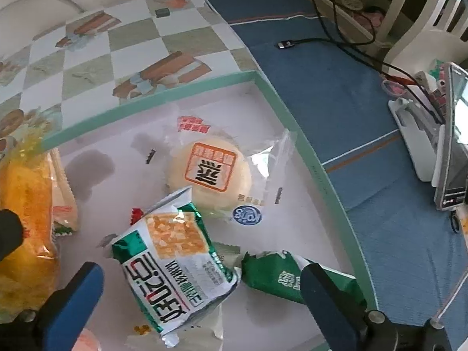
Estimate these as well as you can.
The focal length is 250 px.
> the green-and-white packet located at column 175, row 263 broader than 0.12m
No
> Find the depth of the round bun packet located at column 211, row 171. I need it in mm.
Approx. 148mm
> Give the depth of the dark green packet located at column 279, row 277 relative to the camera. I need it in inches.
Approx. 5.2in
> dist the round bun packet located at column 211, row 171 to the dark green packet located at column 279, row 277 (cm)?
Approx. 7.5cm
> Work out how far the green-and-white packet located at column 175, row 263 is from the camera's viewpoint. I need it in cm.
Approx. 12.7cm
